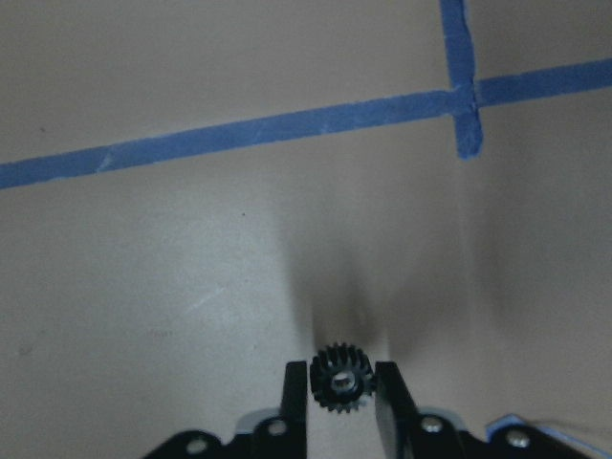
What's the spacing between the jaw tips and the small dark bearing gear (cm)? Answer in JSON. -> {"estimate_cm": 1.8}
